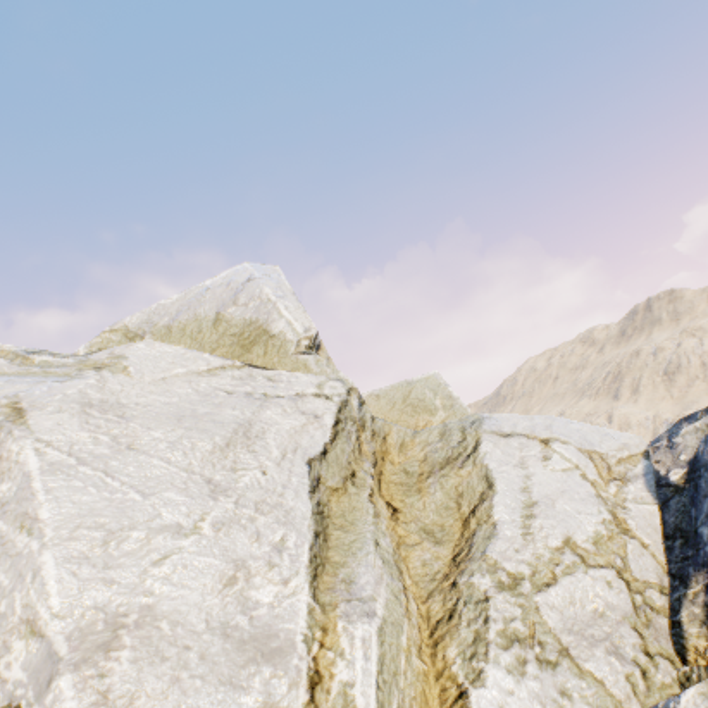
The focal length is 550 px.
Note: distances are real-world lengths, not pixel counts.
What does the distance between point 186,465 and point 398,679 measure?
3278mm

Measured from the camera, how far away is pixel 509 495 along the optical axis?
741cm

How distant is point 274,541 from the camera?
5.68 metres

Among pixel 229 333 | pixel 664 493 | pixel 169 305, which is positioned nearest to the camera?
pixel 664 493

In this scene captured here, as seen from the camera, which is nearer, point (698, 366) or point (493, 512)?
point (493, 512)

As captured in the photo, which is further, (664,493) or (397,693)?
(664,493)

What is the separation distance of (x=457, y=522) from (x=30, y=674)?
17.3ft

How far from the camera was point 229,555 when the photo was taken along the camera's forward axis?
538 cm

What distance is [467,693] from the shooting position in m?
4.97

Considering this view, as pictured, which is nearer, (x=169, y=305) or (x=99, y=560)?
(x=99, y=560)

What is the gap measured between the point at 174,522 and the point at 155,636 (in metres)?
1.28

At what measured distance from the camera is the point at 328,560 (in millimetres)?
6069

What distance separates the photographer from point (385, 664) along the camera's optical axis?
4.87 metres

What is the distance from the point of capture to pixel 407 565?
22.3ft

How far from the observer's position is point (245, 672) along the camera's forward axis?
4.36m

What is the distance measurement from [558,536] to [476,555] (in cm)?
127

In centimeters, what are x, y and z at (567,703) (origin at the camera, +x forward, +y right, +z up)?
(500, 217, -358)

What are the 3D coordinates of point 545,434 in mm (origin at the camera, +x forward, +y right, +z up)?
(8834, 3198, -1385)

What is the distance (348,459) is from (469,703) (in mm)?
3737

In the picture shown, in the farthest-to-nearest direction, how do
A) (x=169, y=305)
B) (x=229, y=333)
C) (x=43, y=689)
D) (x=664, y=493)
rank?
1. (x=169, y=305)
2. (x=229, y=333)
3. (x=664, y=493)
4. (x=43, y=689)

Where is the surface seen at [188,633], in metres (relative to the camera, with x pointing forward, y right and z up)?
(4.55, -1.41, -2.40)

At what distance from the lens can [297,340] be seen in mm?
9529

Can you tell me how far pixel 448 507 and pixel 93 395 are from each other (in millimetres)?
4929
